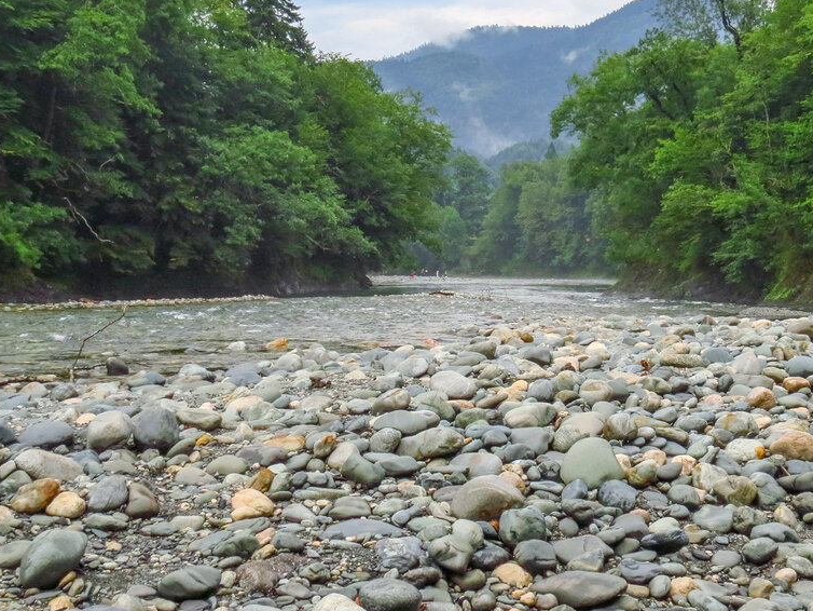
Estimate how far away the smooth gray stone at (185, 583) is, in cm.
315.5
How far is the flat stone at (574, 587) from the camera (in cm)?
322.7
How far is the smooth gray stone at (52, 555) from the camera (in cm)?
323.6
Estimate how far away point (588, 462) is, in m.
4.289
